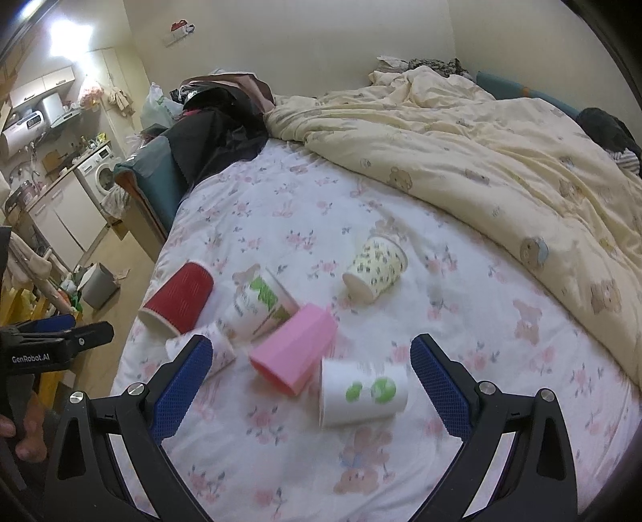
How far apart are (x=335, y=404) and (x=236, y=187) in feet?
1.870

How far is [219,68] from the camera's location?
43.39 inches

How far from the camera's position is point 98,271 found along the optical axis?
3.590ft

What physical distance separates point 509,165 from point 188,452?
73.4cm

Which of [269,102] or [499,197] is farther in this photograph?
[269,102]

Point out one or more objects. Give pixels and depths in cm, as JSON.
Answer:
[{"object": "small patterned cup", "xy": [377, 267], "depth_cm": 29.7}, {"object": "pink cup", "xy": [293, 351], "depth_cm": 23.9}, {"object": "cream quilt", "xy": [481, 152], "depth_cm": 40.3}]

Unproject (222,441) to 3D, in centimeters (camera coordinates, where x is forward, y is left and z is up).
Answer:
(22.0, 10.3, -20.2)

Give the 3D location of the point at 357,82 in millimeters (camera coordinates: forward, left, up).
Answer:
(1171, -283, 1119)

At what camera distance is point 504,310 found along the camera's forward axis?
247mm

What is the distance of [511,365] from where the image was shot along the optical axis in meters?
0.201

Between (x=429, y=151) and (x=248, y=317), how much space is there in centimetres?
45.2

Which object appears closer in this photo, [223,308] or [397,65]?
[223,308]

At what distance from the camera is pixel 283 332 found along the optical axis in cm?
25.9

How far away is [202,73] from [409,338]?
1.771 metres

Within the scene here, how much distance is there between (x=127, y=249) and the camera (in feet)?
4.973

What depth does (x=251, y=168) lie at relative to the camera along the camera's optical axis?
2.212ft

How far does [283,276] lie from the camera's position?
0.384 m

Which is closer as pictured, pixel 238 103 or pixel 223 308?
pixel 223 308
